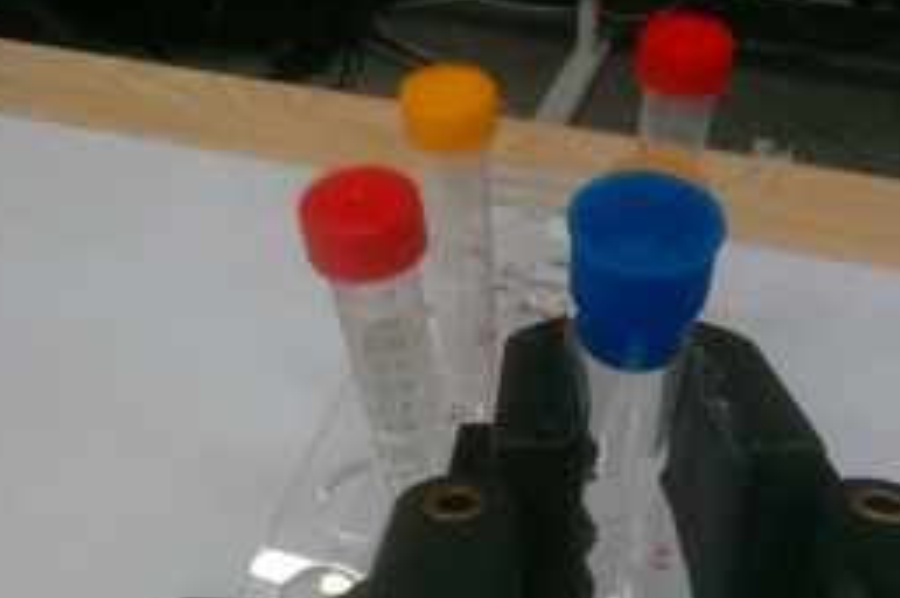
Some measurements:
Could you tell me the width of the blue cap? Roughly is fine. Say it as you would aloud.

Twelve millimetres

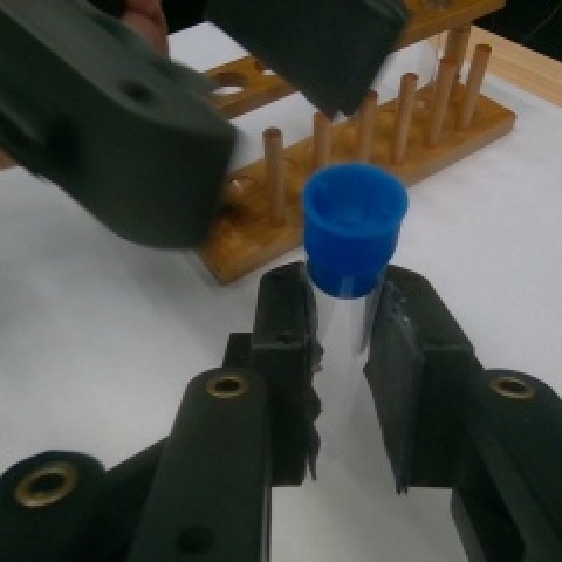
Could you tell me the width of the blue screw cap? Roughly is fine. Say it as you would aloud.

Twelve millimetres

